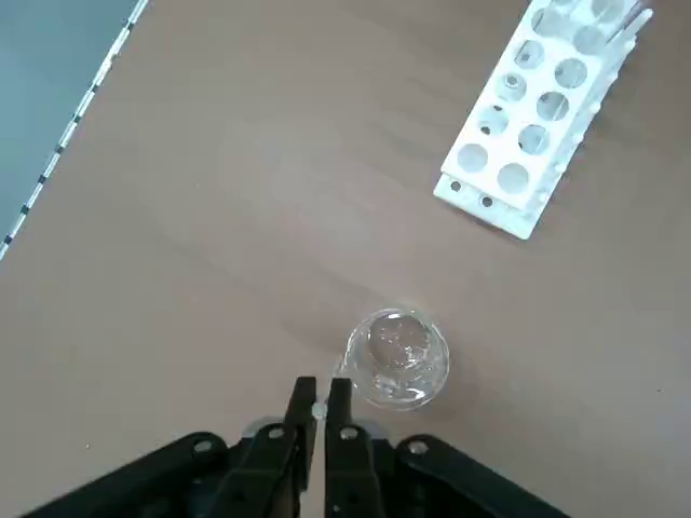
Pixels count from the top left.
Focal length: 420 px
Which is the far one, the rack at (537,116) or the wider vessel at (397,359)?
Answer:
wider vessel
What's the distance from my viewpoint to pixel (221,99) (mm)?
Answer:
445
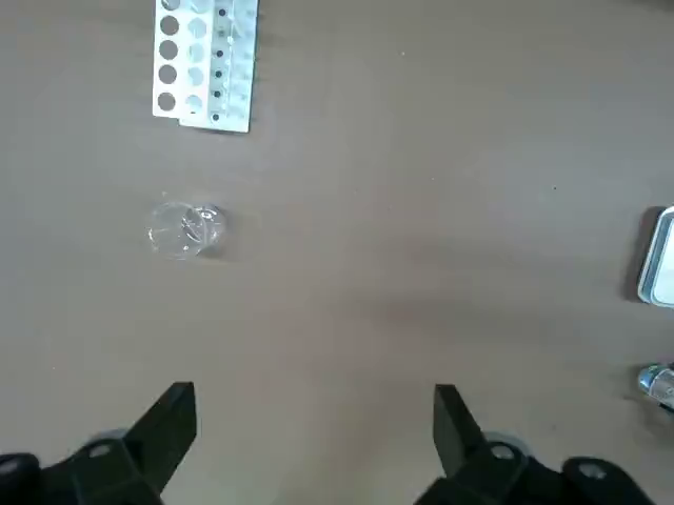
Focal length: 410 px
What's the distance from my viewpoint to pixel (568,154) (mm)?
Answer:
605
